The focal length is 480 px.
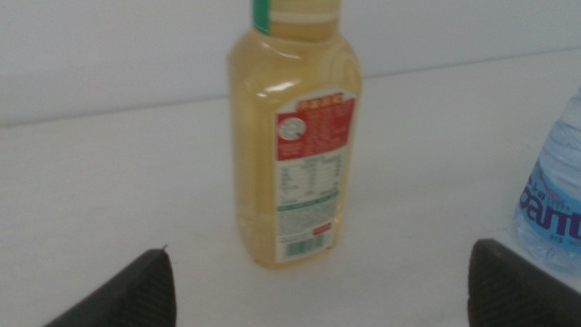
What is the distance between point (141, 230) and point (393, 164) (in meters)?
0.19

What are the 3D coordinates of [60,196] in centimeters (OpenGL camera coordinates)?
(-16.2, -2.3, -35.0)

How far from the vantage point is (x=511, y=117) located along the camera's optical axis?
435 millimetres

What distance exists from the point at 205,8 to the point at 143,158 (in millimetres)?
132

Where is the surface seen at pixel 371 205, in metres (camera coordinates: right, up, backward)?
(0.058, -0.031, -0.347)

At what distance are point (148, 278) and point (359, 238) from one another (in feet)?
0.78

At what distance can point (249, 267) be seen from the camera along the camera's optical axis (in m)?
0.30

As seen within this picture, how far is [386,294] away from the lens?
29.0 cm

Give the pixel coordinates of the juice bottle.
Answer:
(295, 145)

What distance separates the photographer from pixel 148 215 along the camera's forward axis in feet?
1.10

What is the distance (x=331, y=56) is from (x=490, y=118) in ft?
0.87

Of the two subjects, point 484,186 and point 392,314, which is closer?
point 392,314

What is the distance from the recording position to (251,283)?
29.6cm

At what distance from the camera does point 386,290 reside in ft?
0.96

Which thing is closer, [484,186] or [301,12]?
[301,12]

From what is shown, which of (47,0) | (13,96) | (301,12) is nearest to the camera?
(301,12)

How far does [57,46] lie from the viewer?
38.7 centimetres

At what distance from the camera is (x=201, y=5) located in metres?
0.40
